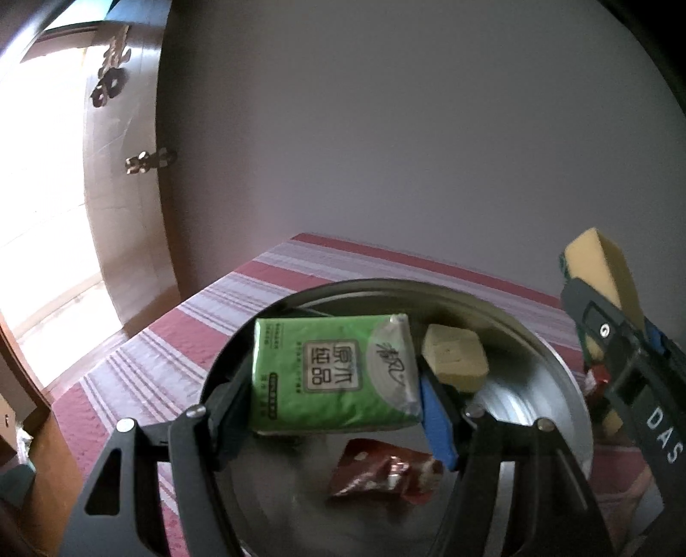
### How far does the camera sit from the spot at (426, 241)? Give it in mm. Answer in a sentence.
The range from the camera to the spot at (426, 241) is 483 millimeters.

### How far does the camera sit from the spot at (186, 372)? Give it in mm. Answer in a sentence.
The range from the camera to the spot at (186, 372) is 219 millimeters.

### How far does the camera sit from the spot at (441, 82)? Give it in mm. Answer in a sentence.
The range from the camera to the spot at (441, 82) is 321 millimeters.

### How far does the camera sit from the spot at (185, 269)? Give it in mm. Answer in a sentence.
The range from the camera to the spot at (185, 269) is 745 millimeters.

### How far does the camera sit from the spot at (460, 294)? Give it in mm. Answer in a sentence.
The range from the camera to the spot at (460, 294) is 234 millimeters.

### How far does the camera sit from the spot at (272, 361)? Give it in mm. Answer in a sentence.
The range from the camera to the spot at (272, 361) is 100 millimeters.

